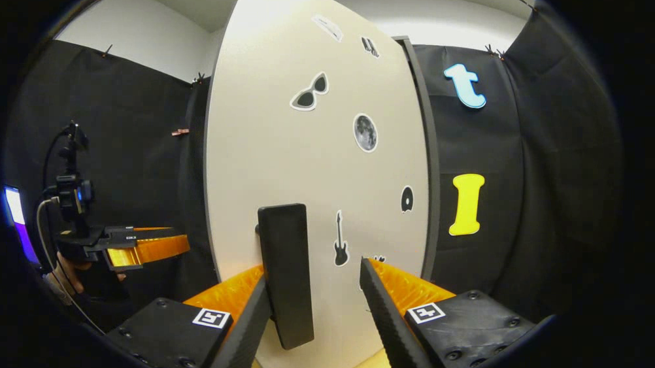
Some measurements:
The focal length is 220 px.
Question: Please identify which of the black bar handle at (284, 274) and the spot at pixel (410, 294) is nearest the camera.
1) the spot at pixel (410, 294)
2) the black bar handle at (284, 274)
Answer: 1)

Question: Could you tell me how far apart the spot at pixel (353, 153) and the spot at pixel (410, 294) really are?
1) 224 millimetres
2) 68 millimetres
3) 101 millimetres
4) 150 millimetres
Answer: 4)

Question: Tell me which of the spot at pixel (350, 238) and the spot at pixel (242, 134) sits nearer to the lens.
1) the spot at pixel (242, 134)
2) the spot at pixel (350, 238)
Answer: 1)

